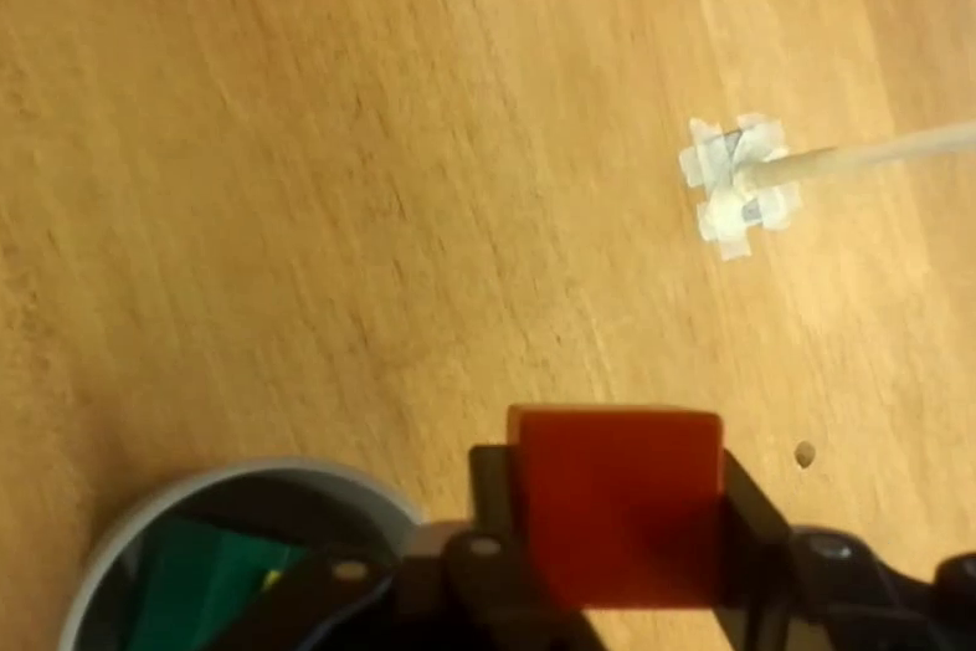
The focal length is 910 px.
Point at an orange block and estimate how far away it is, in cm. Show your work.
Pixel: (615, 465)
Edge pixels: (614, 607), (616, 408)
Size in pixels = √((616 − 614)² + (607 − 408)²) = 199 px
True size ≈ 3.3 cm
Distance = focal length × true size / size in pixels = 910 × 3.3 / 199 = 15.1 cm
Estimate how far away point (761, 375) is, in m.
0.317
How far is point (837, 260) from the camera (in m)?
0.333
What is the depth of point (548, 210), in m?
0.282
